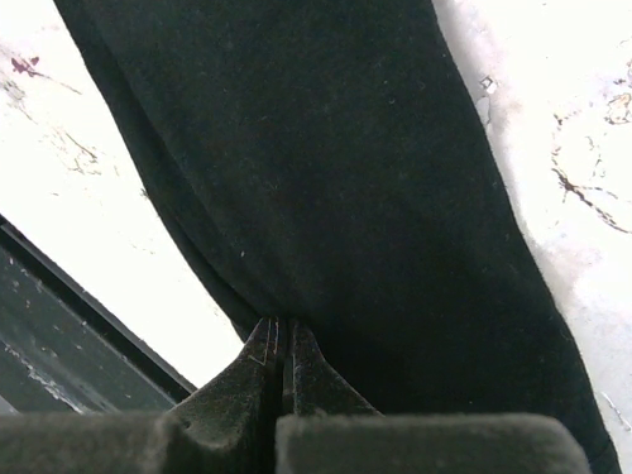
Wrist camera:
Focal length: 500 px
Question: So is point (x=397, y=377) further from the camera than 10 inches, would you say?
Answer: No

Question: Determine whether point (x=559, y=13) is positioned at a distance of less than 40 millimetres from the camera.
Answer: No

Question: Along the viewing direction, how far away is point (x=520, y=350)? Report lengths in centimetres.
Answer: 11.9 centimetres from the camera.

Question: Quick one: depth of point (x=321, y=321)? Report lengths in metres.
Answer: That's 0.140 metres.

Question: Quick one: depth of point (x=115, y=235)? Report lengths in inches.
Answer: Depth: 6.9 inches.

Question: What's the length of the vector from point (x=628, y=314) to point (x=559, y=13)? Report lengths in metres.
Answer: Straight line: 0.063 metres.

